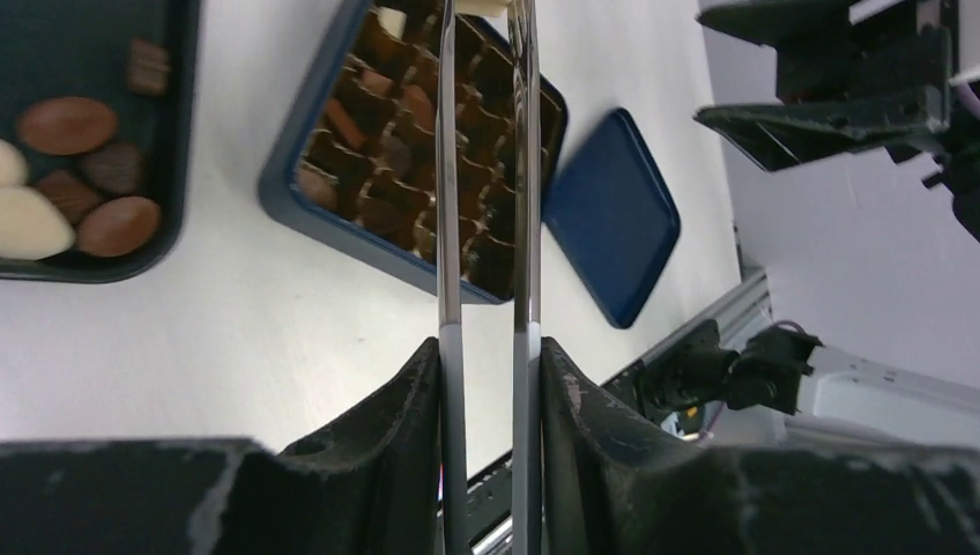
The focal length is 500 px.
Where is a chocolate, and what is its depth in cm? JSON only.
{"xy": [66, 126], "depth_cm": 23.2}
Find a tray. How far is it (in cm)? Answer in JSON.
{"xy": [66, 37], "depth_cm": 24.5}
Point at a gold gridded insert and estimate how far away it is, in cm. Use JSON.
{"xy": [372, 138], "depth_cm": 32.1}
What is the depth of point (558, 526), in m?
0.08
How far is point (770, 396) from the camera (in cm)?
51.3
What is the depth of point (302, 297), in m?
0.32
